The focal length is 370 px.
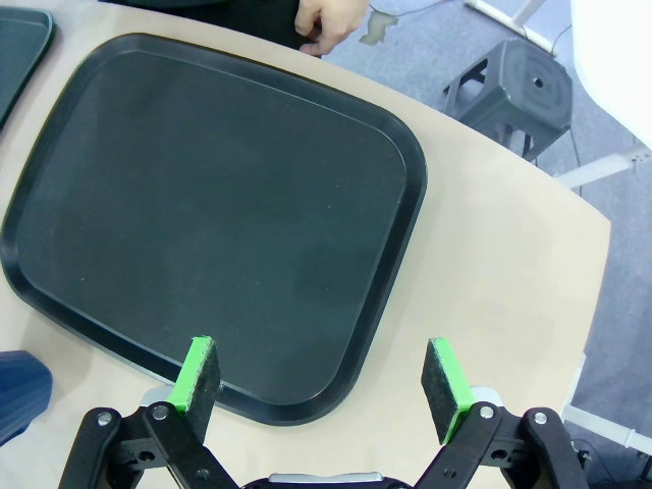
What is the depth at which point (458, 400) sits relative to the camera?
10.1 centimetres

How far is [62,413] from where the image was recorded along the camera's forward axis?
0.252 metres

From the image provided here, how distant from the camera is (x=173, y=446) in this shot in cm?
8.1

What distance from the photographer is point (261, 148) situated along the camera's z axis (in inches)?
11.34

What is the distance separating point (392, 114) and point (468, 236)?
124 millimetres

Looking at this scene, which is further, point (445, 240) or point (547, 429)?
point (445, 240)

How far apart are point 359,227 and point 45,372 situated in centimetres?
30.8

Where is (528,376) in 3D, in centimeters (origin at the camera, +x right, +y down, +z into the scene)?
(19.4, 11.9, 30.3)

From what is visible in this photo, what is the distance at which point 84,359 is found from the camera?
0.260 metres

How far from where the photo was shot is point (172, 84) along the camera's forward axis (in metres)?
0.284

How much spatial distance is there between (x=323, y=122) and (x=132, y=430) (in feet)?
0.878

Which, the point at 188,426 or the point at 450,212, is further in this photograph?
the point at 450,212

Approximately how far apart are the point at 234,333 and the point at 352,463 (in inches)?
5.94

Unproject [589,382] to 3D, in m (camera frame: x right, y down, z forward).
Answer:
(1.161, 0.575, 1.259)

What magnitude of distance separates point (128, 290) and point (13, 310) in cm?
14.0

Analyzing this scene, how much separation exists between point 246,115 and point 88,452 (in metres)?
0.274

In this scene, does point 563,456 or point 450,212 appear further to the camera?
point 450,212

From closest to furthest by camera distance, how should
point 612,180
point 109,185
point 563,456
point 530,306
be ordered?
point 563,456
point 109,185
point 530,306
point 612,180

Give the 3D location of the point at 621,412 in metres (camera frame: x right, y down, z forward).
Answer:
(1.474, 0.797, 1.276)

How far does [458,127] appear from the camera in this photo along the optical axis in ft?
1.031

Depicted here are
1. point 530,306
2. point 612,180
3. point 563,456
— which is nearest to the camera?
point 563,456

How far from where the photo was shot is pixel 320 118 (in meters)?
0.295

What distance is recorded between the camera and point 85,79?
272 mm
